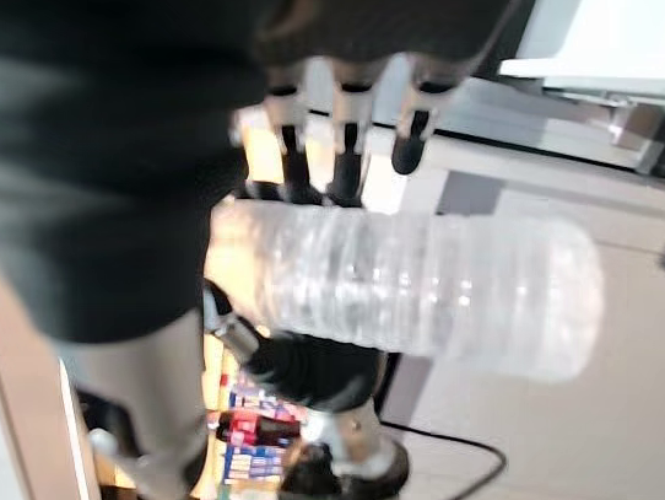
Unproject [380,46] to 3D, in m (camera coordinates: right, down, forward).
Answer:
(0.009, -0.039, 0.080)

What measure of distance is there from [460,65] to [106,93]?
8.2cm

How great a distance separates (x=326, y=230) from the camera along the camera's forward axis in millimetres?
149

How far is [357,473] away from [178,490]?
0.595 feet

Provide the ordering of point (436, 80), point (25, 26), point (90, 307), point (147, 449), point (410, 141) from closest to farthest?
point (25, 26), point (90, 307), point (147, 449), point (436, 80), point (410, 141)

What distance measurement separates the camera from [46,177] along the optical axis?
0.162ft

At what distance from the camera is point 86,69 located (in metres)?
0.043

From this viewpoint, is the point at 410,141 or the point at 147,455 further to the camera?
the point at 410,141

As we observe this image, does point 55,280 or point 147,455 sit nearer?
point 55,280

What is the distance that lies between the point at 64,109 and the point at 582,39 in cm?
52.2

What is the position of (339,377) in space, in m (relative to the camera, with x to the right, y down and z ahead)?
(0.004, 0.078, 0.233)

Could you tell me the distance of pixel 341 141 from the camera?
198 mm

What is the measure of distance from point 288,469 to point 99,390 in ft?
0.686

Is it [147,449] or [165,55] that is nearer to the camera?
[165,55]

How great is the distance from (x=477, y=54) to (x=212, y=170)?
0.066 meters

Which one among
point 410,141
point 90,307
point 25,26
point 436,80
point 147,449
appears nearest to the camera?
point 25,26

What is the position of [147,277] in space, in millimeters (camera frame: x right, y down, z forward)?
(-31, 5, 63)

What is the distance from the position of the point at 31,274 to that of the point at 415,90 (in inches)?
4.88

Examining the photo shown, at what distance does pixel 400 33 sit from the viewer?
7.8cm

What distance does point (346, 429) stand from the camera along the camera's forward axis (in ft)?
0.821

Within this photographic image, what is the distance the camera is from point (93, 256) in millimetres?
57

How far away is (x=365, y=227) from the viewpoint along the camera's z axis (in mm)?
144

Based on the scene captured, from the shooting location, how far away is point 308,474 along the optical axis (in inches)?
9.53
